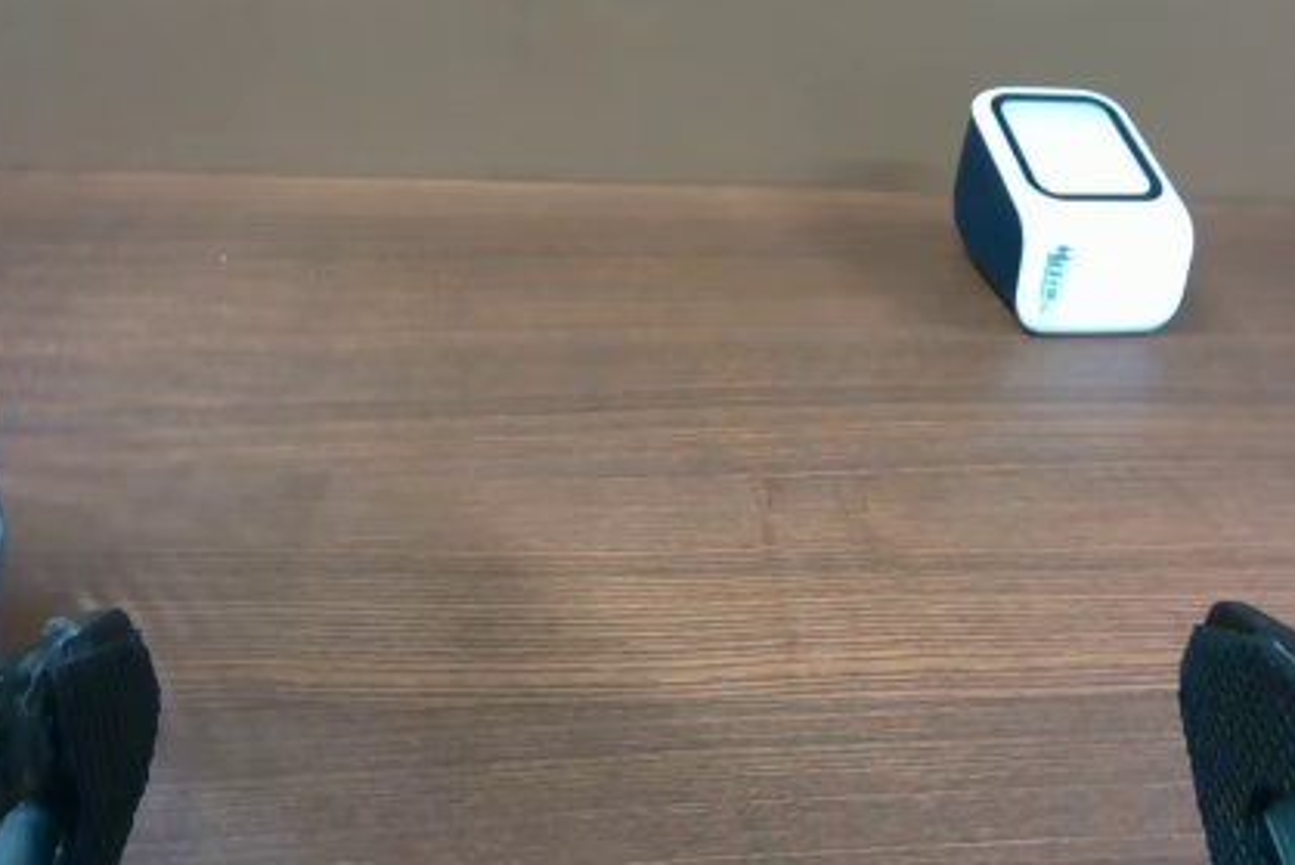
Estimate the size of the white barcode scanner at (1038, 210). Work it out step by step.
Physical size ≈ 11.2 cm
Edges: (955, 210), (1185, 210)
Size in the image = 1185 − 955 = 230 px
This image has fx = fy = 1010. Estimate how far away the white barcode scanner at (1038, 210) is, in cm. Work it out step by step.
Depth = focal length × physical size / size in the image = 1010 × 11.2 / 230 = 49.2 cm
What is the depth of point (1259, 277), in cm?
56.2
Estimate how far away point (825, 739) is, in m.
0.287
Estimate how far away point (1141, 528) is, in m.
0.372
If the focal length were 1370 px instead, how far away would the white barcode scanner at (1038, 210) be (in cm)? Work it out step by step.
Depth = focal length × physical size / size in the image = 1370 × 11.2 / 230 = 66.7 cm
